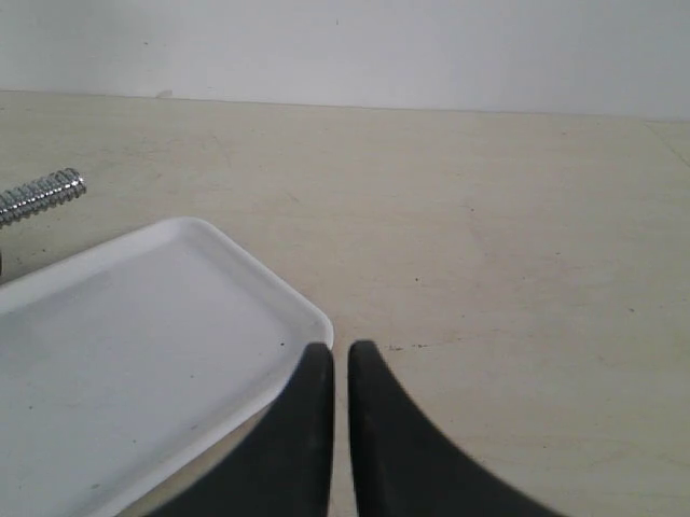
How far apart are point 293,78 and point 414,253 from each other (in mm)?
338

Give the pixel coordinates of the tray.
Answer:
(139, 355)

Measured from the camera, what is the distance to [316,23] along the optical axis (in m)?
0.636

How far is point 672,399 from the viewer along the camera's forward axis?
0.342 metres

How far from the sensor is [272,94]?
69.3 centimetres

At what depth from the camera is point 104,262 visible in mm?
419

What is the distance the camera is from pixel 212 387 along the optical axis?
0.331 meters

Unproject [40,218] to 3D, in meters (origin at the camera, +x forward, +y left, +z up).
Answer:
(0.464, 0.262, 0.015)

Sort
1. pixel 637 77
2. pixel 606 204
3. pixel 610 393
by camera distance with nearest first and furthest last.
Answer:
pixel 610 393 → pixel 606 204 → pixel 637 77

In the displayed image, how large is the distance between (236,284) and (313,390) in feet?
1.065

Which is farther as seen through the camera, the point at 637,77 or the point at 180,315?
the point at 637,77

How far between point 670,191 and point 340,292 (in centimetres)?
39.0

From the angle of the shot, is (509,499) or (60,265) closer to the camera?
(509,499)

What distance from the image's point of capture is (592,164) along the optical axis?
60.5cm

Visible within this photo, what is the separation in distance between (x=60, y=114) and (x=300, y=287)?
1.400ft

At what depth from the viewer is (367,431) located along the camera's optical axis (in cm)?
8.2

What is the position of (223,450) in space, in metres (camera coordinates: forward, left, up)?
(0.299, 0.067, -0.120)

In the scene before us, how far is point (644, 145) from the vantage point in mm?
654
